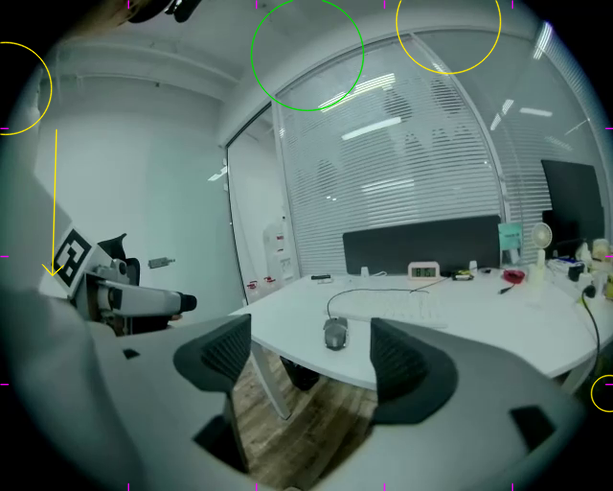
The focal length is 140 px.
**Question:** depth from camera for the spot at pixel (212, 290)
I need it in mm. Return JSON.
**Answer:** {"answer_mm": 1288}

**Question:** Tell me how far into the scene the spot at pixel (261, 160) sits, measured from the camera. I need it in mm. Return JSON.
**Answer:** {"answer_mm": 2296}

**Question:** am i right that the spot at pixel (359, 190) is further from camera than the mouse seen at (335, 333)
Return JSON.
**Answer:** {"answer": true}

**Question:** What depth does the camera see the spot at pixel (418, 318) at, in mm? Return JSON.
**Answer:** {"answer_mm": 294}

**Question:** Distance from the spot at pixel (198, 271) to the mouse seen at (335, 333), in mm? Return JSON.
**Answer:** {"answer_mm": 1451}

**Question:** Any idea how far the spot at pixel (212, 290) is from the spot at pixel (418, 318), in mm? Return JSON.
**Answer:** {"answer_mm": 1624}

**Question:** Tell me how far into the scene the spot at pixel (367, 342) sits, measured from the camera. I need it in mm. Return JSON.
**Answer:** {"answer_mm": 288}

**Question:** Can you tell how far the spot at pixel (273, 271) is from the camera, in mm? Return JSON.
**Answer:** {"answer_mm": 2175}

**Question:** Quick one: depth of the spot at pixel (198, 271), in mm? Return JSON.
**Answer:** {"answer_mm": 1209}

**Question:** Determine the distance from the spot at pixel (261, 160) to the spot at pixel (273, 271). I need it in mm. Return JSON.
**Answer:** {"answer_mm": 1952}

